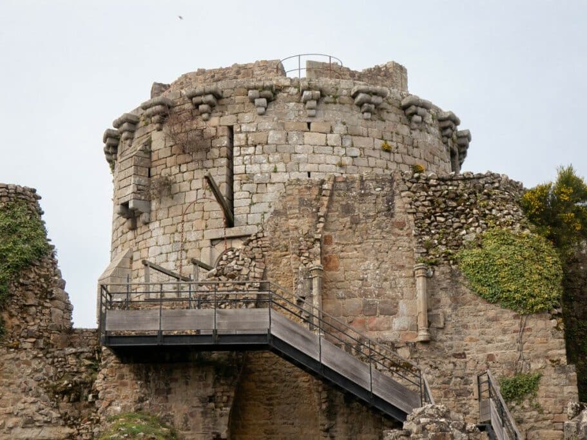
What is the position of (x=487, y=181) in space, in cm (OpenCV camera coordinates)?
(375, -75, 2697)

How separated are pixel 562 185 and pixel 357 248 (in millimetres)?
4541

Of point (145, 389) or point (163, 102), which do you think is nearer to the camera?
point (145, 389)

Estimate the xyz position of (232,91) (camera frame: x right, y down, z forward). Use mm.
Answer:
(-1296, -2757, 29813)

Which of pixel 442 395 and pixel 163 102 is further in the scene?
pixel 163 102

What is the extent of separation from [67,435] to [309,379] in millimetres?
4597

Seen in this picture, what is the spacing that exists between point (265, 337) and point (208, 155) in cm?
624

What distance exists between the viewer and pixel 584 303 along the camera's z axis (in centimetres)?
3070

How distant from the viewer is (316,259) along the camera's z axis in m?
26.6

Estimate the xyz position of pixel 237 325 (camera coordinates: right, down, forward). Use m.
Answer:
(-0.99, 1.85, 24.50)

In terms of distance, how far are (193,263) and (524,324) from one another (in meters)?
6.75

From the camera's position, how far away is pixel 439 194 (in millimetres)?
26874

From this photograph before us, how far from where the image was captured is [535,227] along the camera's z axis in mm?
26811

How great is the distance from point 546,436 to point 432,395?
7.21ft

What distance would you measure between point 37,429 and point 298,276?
5641 millimetres

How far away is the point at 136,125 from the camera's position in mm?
30985

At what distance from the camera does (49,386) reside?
25970 mm

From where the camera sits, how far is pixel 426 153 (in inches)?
1204

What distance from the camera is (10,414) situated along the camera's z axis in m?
25.6

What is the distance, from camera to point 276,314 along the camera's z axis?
24.5 meters
